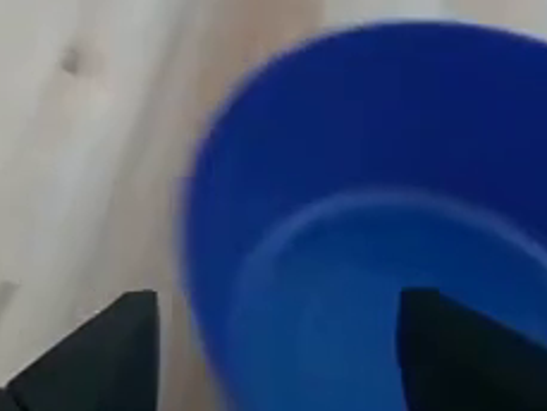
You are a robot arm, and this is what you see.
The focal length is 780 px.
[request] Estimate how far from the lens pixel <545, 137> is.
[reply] It's 190mm away.
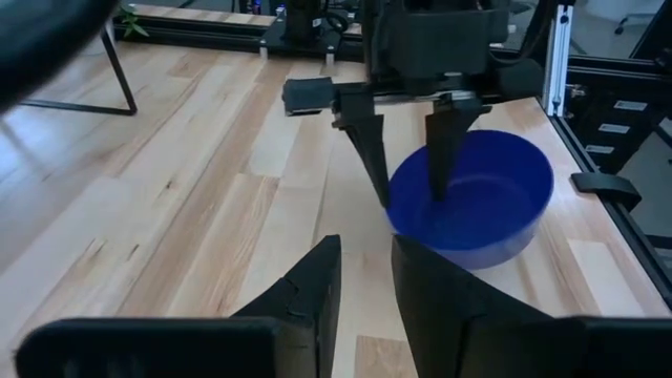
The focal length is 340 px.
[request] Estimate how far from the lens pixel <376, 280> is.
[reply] It's 269mm away.
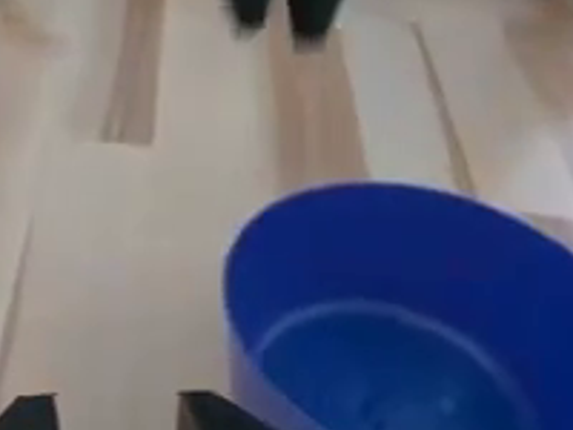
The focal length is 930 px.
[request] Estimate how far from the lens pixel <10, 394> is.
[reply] It's 287mm away.
